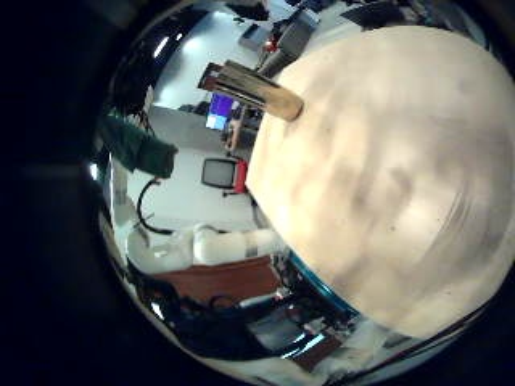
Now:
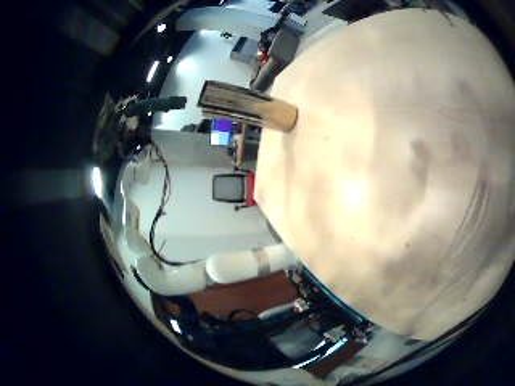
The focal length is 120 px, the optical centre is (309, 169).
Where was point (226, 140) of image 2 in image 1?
[221, 125]
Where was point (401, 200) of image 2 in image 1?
[390, 194]
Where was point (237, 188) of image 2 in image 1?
[227, 175]
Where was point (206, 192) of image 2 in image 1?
[196, 175]
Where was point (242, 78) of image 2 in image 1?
[248, 63]
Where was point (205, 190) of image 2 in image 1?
[194, 173]
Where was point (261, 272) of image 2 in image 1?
[248, 255]
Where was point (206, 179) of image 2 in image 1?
[197, 162]
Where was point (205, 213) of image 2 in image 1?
[192, 195]
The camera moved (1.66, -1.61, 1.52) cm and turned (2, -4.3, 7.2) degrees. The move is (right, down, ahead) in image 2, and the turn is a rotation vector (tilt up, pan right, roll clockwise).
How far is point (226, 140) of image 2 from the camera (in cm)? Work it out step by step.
Match in image 1: (221, 125)
Lens distortion: too large to triangulate
Depth ≈ 176.0 cm
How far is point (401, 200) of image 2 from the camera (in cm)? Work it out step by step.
Match in image 1: (390, 194)
Lens distortion: too large to triangulate
Depth ≈ 14.6 cm
